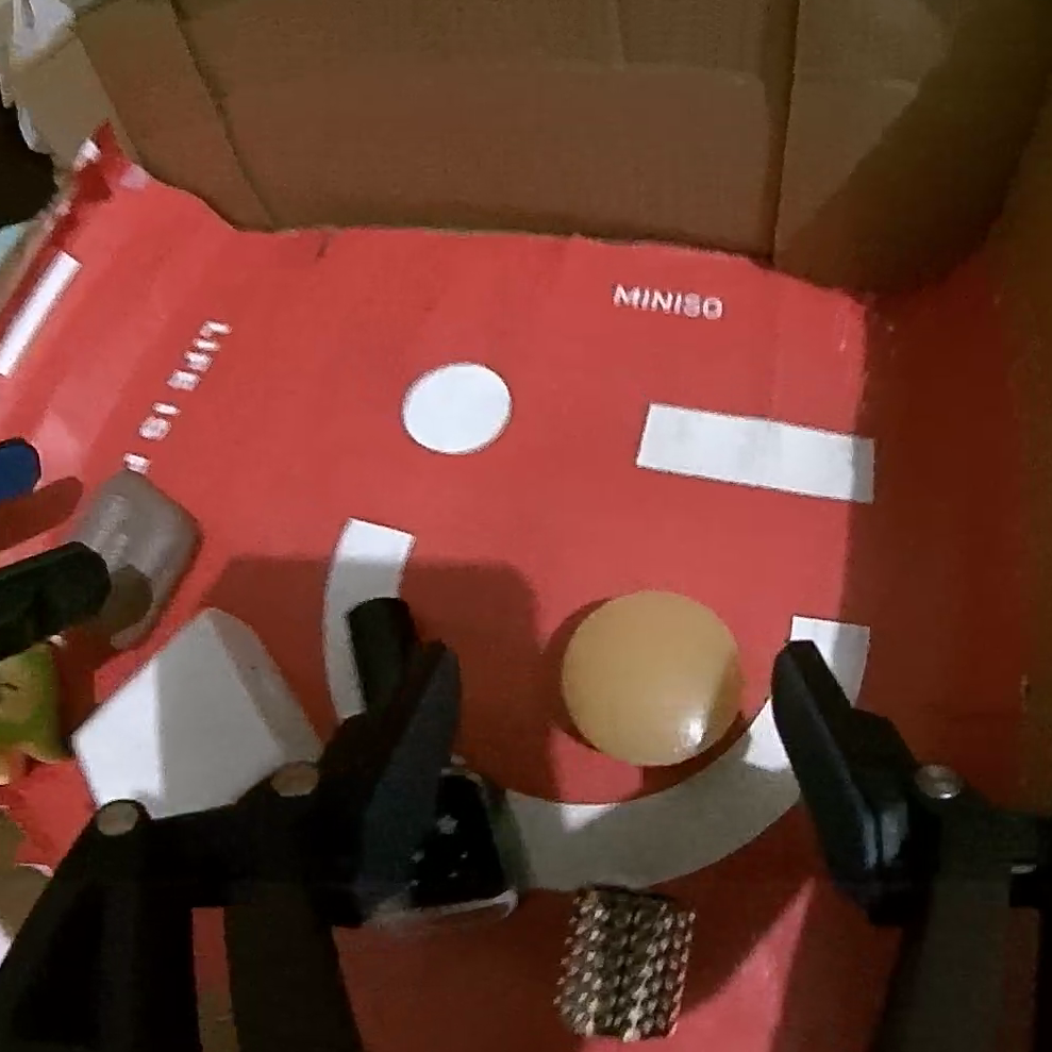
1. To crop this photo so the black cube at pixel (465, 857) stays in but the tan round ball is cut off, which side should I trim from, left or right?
right
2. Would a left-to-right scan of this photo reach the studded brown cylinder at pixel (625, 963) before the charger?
no
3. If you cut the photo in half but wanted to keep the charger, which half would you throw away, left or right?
right
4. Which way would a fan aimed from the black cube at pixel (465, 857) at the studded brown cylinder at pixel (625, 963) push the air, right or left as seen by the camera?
right
